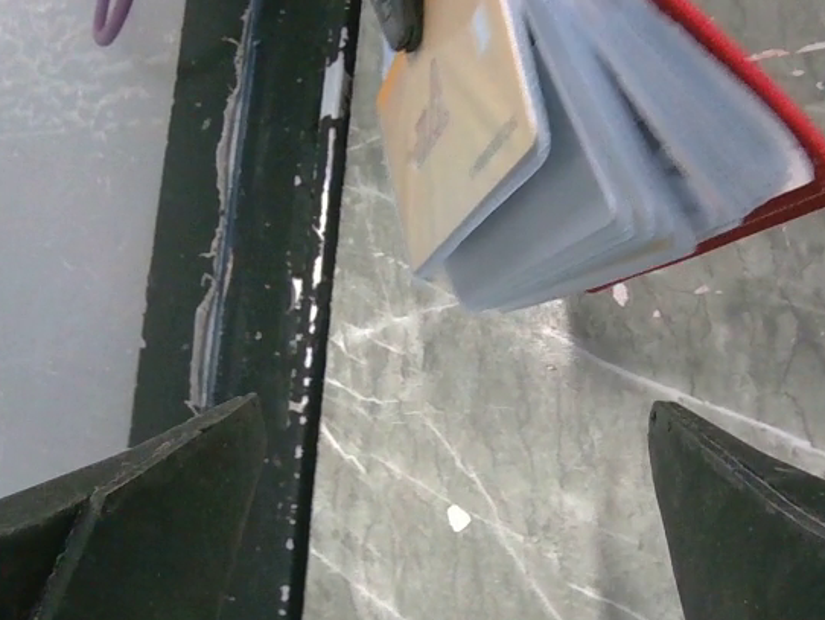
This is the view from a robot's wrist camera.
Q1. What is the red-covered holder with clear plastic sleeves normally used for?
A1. Storing and organising cards

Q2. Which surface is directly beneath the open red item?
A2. The grey, marble-patterned surface

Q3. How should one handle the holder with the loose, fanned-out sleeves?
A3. Grip it firmly by its cover and avoid pulling on the thin plastic sleeves.

